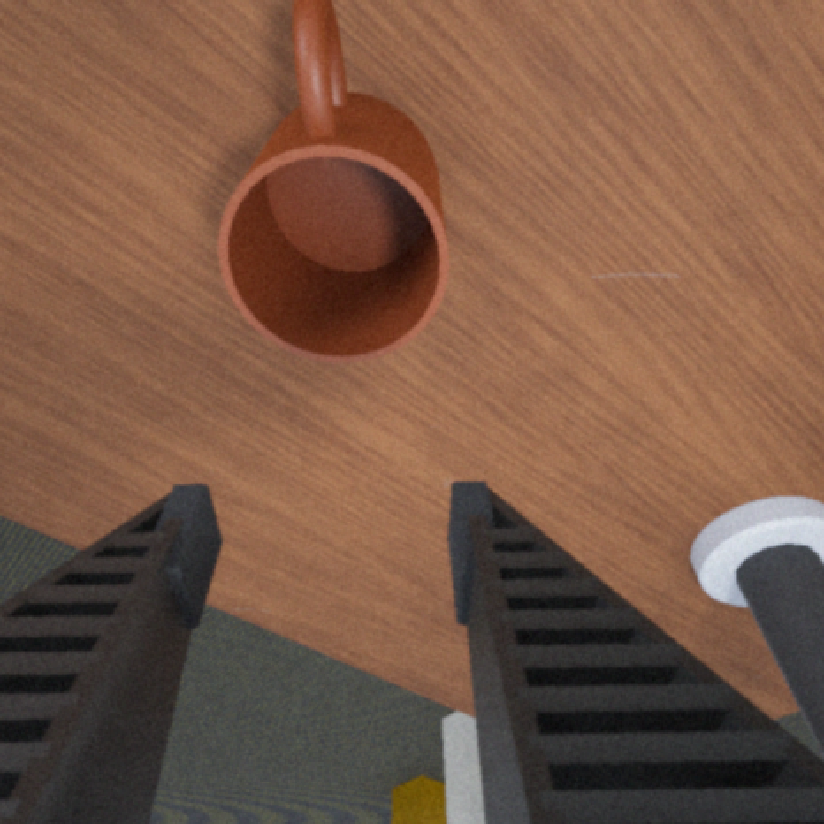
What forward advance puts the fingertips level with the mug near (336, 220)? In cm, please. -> 19 centimeters
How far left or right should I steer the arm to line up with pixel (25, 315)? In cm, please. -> left by 17 centimeters
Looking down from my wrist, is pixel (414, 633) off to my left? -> no
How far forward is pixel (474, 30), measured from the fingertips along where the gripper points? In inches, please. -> 7 inches
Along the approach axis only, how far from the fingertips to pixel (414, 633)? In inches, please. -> 8 inches
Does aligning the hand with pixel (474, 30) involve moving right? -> yes
